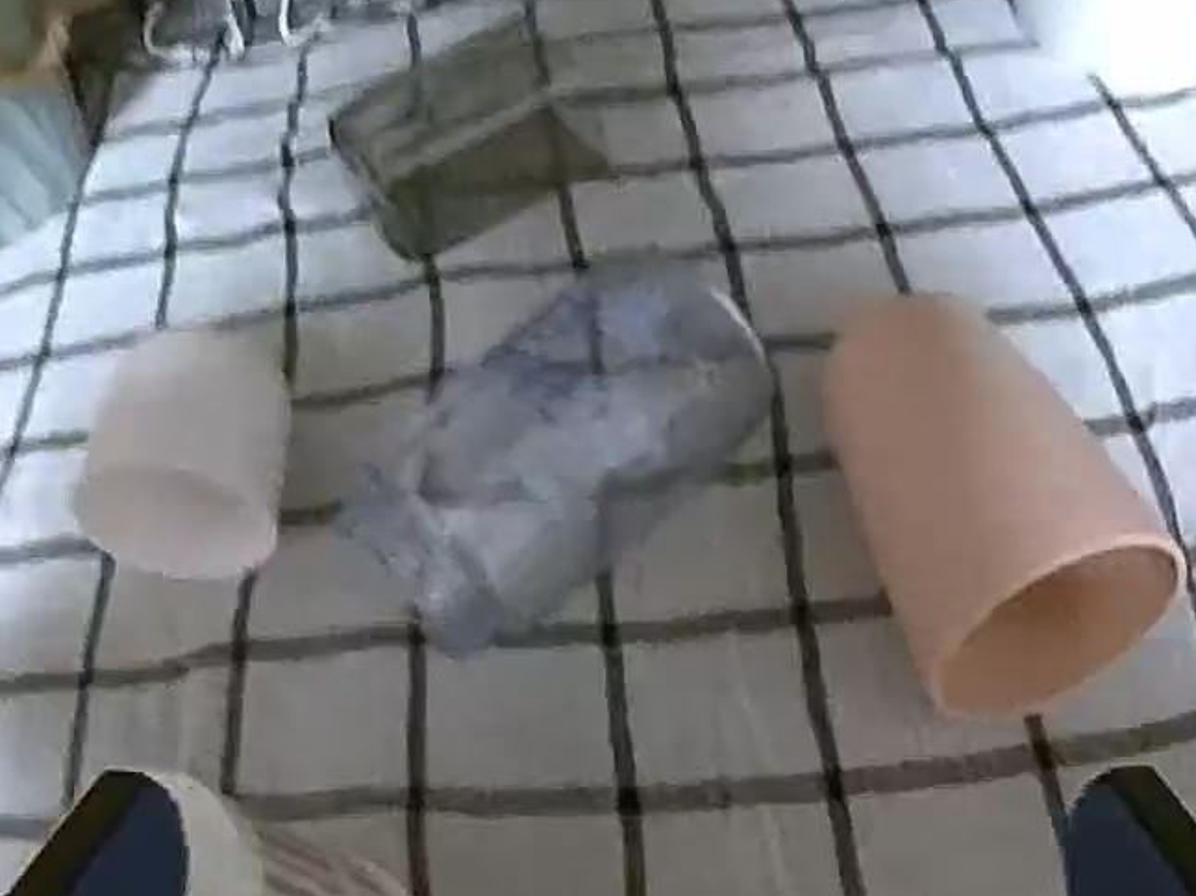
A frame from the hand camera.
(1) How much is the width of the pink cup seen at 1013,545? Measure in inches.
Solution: Approximately 2.5 in.
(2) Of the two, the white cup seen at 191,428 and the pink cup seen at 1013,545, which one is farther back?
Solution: The white cup.
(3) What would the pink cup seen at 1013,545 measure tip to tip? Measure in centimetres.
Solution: It comes to about 12.0 cm.
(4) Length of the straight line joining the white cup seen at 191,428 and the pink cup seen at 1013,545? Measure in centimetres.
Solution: Close to 23.6 cm.
